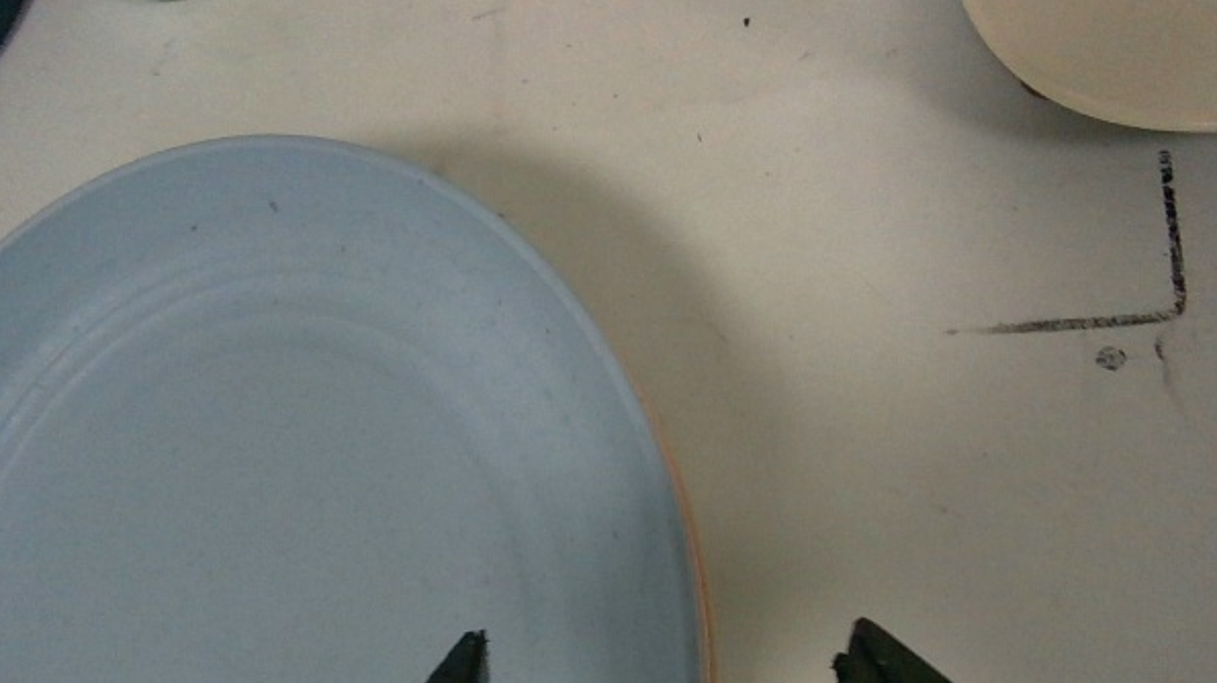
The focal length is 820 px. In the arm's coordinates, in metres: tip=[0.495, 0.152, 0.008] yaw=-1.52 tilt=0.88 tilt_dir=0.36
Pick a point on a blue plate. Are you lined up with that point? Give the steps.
Blue plate: pixel (264, 424)
Where the gripper would land if it went straight down: (689, 660)
Error right in the picture ~ -0.110 m
Error up in the picture ~ 0.060 m
Picture right, in the arm's axes = (cos(yaw), sin(yaw)) = (cos(-1.52), sin(-1.52)) = (0.051, -0.999)
Picture up, in the arm's axes = (-sin(yaw), cos(yaw)) = (0.999, 0.051)
Move = error right * picture right + error up * picture up = -0.110 * (0.051, -0.999) + 0.060 * (0.999, 0.051) = (0.054, 0.113) m
New position = tip + move = (0.495, 0.152) + (0.054, 0.113) = (0.549, 0.265) m
Length of the move = sqrt(0.054**2 + 0.113**2) = 0.125 m
Lined up (within 0.02 m)? 0.125 >= 0.02, so no
